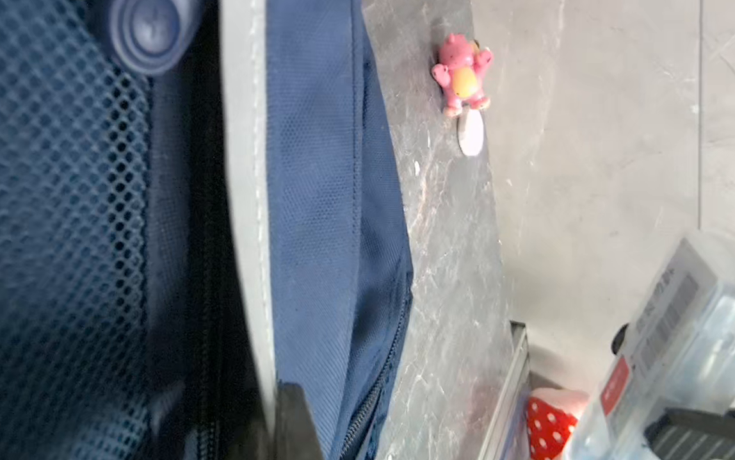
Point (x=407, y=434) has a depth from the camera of 36.2 cm.
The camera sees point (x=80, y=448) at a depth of 6.8 cm.
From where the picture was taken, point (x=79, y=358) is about 6.5 cm away.
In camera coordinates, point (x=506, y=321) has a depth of 59.7 cm.
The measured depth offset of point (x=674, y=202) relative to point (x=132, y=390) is 45.4 cm.
